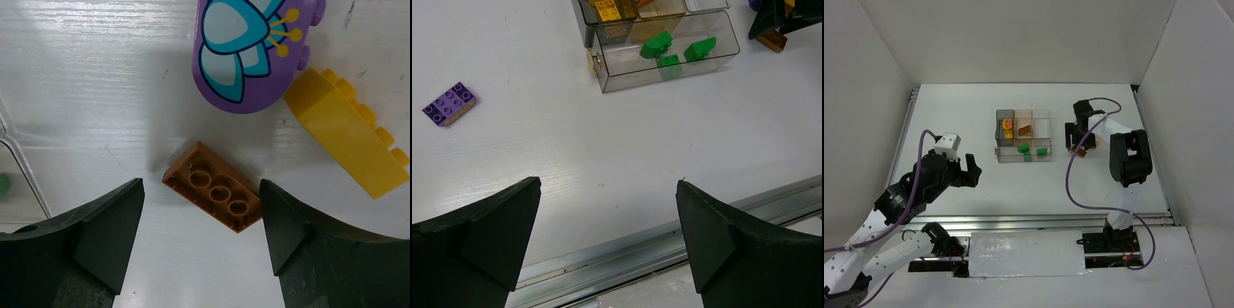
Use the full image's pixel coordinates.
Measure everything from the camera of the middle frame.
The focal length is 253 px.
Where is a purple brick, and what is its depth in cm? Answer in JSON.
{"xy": [448, 103], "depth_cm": 34.3}
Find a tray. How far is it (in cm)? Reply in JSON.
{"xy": [668, 77], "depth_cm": 42.2}
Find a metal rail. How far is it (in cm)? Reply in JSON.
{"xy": [636, 248], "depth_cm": 38.2}
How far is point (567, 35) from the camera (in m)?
0.412
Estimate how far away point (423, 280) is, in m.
0.063
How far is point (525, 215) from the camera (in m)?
0.128
